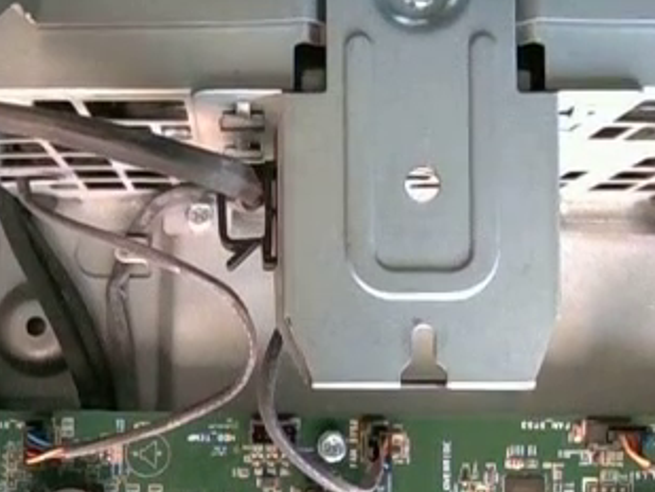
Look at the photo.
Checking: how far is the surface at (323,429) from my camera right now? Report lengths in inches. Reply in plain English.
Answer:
In camera coordinates, the surface at (323,429) has a depth of 8.9 inches.
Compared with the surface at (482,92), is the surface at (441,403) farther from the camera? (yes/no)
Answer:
Yes.
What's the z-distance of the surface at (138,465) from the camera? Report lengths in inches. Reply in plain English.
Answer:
The range from the camera to the surface at (138,465) is 8.6 inches.
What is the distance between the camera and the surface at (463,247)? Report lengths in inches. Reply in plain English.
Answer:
The surface at (463,247) is at a depth of 6.0 inches.
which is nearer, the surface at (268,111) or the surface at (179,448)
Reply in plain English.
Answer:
Comparing the surface at (268,111) with the surface at (179,448), the nearer to the camera is the surface at (268,111).
